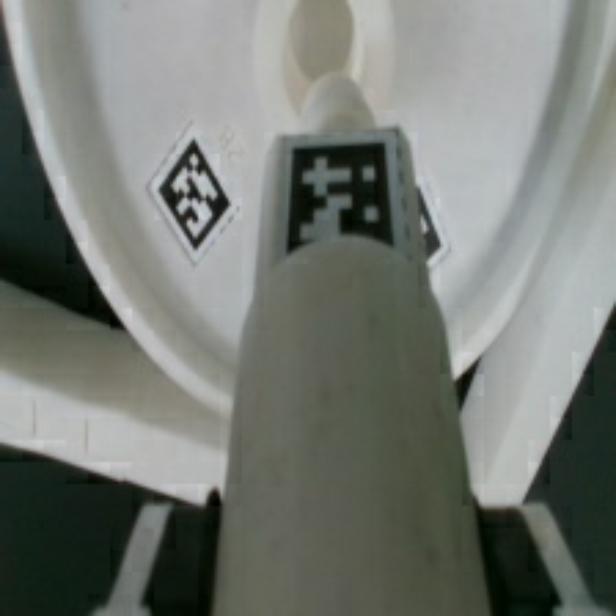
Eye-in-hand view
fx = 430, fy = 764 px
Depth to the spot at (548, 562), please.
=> 0.074 metres
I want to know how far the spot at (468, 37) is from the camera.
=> 0.160 metres
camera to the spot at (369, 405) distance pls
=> 0.070 metres
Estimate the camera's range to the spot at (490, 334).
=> 0.191 metres
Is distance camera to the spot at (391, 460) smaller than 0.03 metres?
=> No
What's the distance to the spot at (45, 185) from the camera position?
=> 0.171 metres
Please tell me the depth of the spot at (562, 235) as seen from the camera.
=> 0.174 metres
